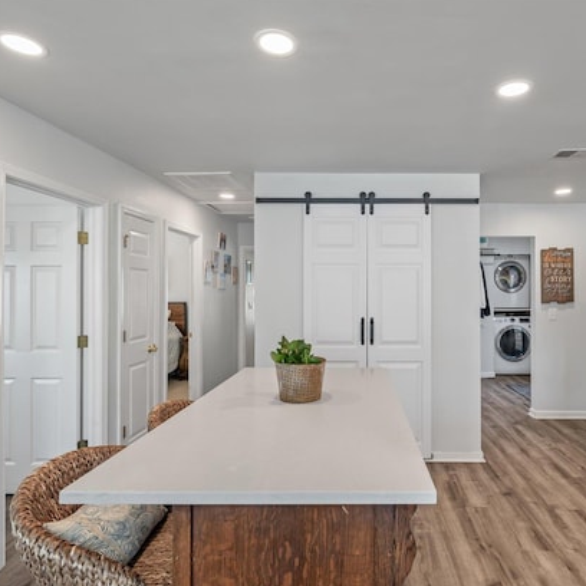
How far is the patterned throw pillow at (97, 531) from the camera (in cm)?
112.7
